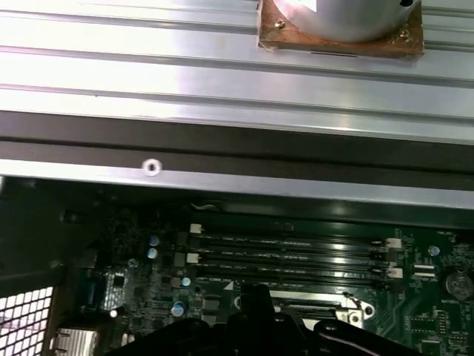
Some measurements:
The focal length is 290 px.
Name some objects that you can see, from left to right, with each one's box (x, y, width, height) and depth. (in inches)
green computer motherboard: [104, 209, 370, 147], 8.6 in
brown wooden block: [258, 0, 166, 59], 10.9 in
silver metal cylinder: [273, 0, 148, 43], 10.1 in

